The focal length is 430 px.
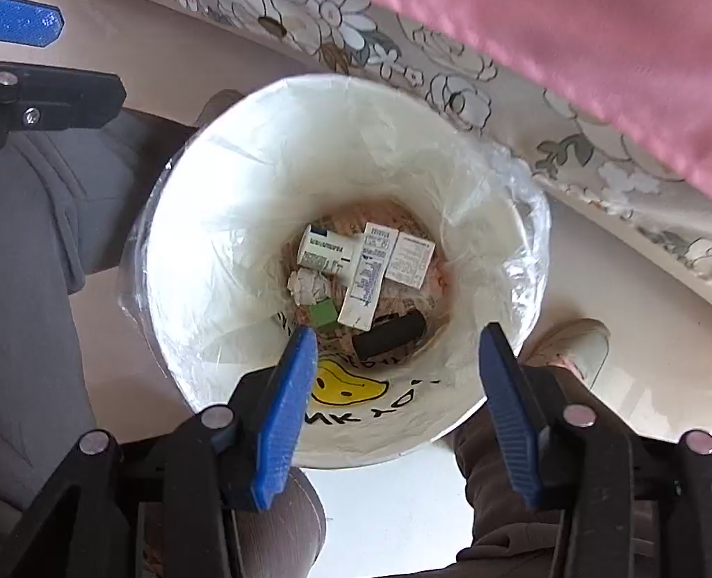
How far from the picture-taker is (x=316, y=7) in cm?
21.1

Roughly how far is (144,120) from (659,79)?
0.391 meters

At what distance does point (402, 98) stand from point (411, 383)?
9.43 inches

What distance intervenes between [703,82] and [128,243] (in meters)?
0.322

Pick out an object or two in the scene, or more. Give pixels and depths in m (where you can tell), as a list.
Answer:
- clear plastic bag (512, 195)
- floral sheet (290, 7): 0.231 m
- dark cylinder (391, 331): 0.495 m
- crumpled white scrap (307, 285): 0.503 m

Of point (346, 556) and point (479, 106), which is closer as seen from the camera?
point (479, 106)

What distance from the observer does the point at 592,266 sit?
50.3 centimetres

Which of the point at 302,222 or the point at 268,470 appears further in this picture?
the point at 302,222

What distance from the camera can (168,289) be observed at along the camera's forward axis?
0.922 feet

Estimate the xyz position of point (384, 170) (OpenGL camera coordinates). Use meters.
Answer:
(0.023, 0.097, -0.340)

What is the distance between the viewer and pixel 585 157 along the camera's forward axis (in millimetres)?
200

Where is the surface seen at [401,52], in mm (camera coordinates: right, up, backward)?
(26, 143, -230)

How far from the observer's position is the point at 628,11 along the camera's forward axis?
3.57 inches

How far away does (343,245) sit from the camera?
18.92 inches

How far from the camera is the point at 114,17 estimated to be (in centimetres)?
59.9

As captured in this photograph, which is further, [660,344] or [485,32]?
[660,344]

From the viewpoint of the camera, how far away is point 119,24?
1.958 ft

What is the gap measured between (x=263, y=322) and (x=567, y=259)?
0.384 meters
